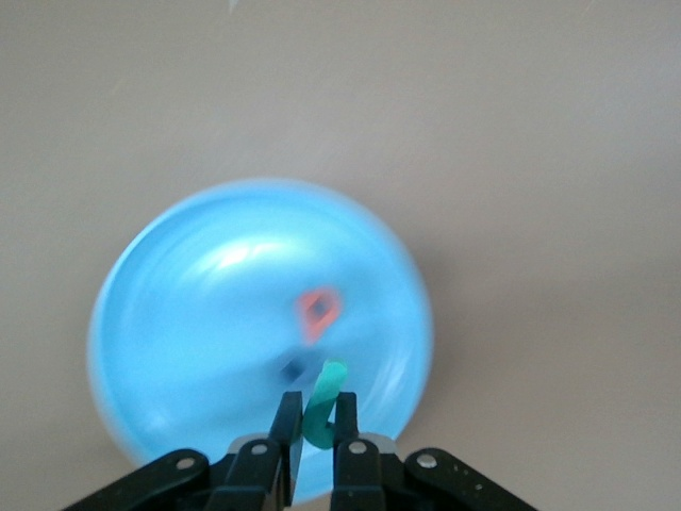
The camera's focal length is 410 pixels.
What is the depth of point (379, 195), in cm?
26.9
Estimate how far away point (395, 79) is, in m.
0.264
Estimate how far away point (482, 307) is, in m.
0.285
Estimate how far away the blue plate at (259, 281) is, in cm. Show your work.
Physical size ≈ 20.7 cm
Edges: (90, 340), (426, 295)
Size in pixels = √((426 − 90)² + (340 − 295)²) = 339 px
Depth = focal length × physical size / size in pixels = 410 × 20.7 / 339 = 25.0 cm
